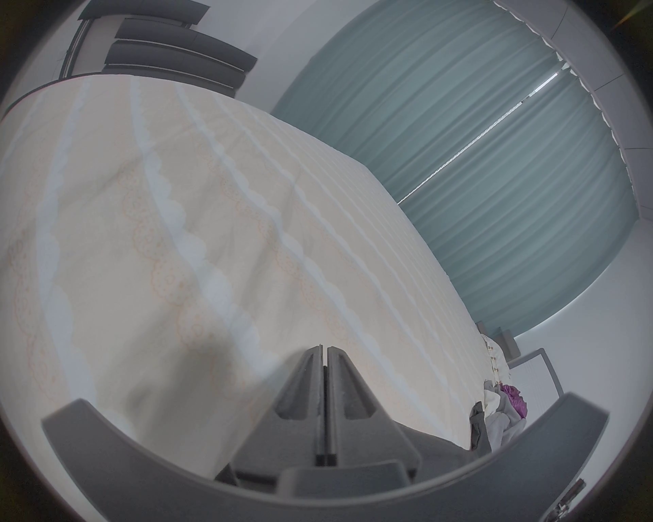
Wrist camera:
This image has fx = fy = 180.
**Need to know how much deeper the surface at (268, 140) is than the surface at (270, 287). Reply in plain English.**
Relative to the surface at (270, 287), the surface at (268, 140) is further back by 138 millimeters.

**Report the depth value at the surface at (452, 268). Reply in plain English.**
In camera coordinates, the surface at (452, 268) has a depth of 1259 millimeters.

**What is the true 3D distance from the surface at (163, 245) to the surface at (452, 268)? Reply in plain English.**
A straight line from the surface at (163, 245) to the surface at (452, 268) would be 1642 millimeters long.

**At what distance from the camera does the surface at (305, 408) appear? Reply in plain English.**
The estimated depth of the surface at (305, 408) from the camera is 49 millimeters.

**Compute the depth of the surface at (163, 245) in camera coordinates. Reply in plain English.**
Relative to the camera, the surface at (163, 245) sits at a depth of 75 millimeters.

**the surface at (431, 352) vs the surface at (218, 192), which is further away
Reply in plain English.**
From the camera's viewpoint, the farther of the surface at (431, 352) and the surface at (218, 192) is the surface at (431, 352).

